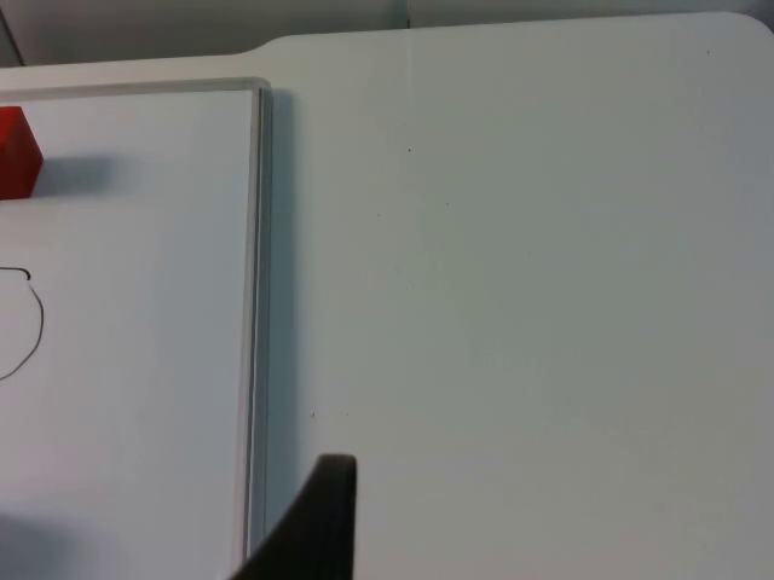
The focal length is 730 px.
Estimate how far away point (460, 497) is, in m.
0.405
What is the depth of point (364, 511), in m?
0.400
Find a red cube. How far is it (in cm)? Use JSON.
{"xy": [19, 151], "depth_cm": 54.7}
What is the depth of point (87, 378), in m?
0.453
